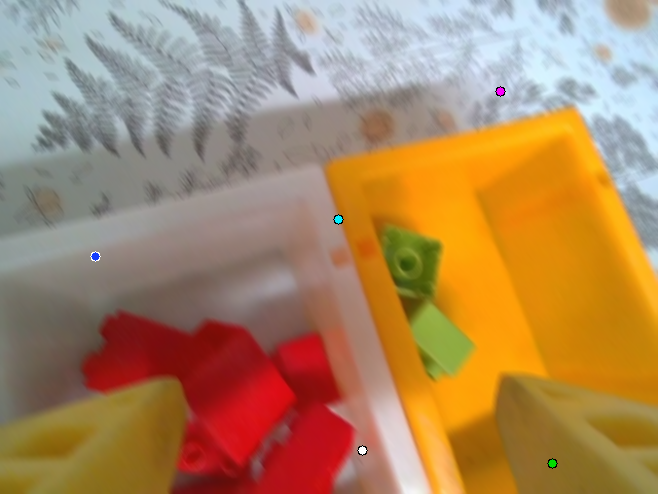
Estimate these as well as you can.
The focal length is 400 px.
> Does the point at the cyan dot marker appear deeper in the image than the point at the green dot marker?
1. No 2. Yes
2
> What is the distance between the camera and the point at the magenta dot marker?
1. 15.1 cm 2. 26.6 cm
2
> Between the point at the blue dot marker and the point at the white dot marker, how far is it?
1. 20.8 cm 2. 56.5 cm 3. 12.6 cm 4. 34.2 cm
3
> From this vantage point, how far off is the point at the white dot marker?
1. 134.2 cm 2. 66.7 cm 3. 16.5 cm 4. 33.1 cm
3
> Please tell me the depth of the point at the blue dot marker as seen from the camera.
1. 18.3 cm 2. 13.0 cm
2
